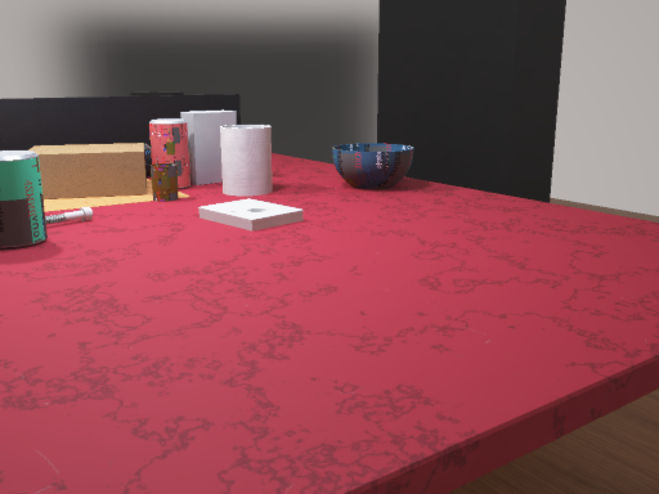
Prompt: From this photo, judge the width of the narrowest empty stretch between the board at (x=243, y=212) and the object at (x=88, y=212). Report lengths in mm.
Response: approximately 148 millimetres

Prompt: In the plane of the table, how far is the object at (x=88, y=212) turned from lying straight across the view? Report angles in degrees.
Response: approximately 49°

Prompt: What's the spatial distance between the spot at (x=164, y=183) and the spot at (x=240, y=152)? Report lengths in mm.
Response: approximately 136 millimetres

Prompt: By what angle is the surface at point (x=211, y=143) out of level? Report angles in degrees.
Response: approximately 90°

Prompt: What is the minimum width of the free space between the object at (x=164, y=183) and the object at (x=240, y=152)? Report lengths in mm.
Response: approximately 83 millimetres

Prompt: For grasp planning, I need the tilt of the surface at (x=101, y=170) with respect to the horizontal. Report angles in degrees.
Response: approximately 90°

